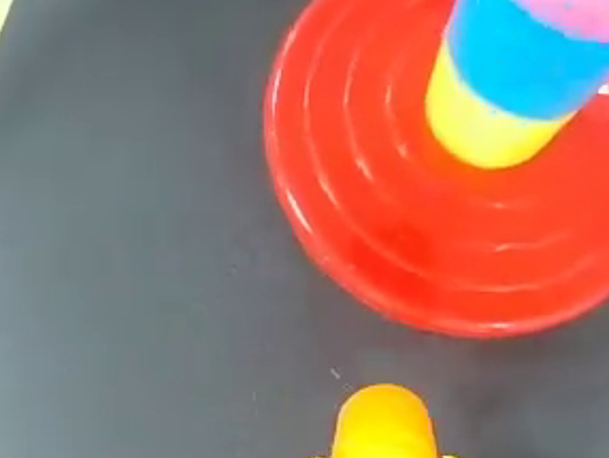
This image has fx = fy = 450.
Q1. How much extra depth does the spot at (x=103, y=35) have over the spot at (x=561, y=386), in centimeters? Leave out the unit.
A1. 5.5

Q2. Depth reading at the spot at (x=369, y=277), in centimeters? Leave out the unit.
A2. 15.7

Q3. please estimate depth for the spot at (x=343, y=94)
[centimeters] Leave out the unit.
A3. 16.2

Q4. I need to know which of the spot at (x=220, y=26) and the spot at (x=450, y=82) is farther from the camera.
A4. spot at (x=220, y=26)

Q5. Q: distance between the spot at (x=369, y=277) and the spot at (x=343, y=94), in centimeters? Leave out the unit.
A5. 6.8

